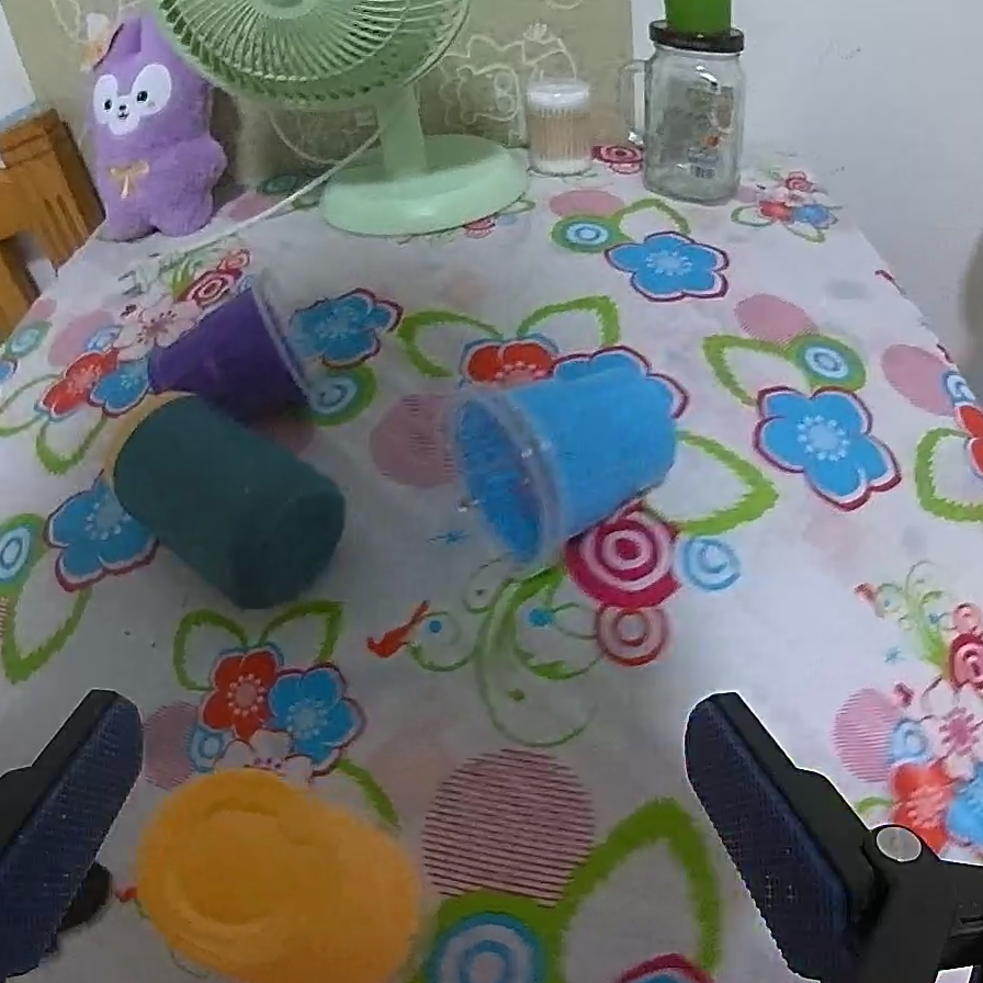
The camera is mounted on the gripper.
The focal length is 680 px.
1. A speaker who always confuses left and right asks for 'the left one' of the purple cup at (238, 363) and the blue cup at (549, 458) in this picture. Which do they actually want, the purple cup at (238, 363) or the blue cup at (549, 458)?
the blue cup
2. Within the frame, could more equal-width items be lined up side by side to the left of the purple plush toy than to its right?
no
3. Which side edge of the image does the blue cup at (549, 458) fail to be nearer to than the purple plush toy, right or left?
left
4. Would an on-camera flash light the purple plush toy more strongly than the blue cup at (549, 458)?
no
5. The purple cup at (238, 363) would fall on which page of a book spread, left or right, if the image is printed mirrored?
right
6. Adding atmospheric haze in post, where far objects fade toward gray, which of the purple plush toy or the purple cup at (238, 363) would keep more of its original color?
the purple cup
